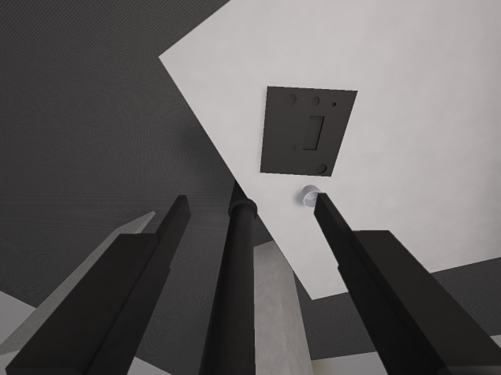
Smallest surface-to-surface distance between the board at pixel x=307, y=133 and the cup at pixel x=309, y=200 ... 3.1 centimetres
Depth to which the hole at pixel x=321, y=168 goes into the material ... 1.0 centimetres
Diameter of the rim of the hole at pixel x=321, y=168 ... 2.8 centimetres
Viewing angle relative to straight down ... 30°
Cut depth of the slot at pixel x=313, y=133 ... 1.0 centimetres
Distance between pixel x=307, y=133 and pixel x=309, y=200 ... 19.2 centimetres
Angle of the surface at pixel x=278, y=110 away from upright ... 90°
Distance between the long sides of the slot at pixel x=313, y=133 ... 3.4 centimetres
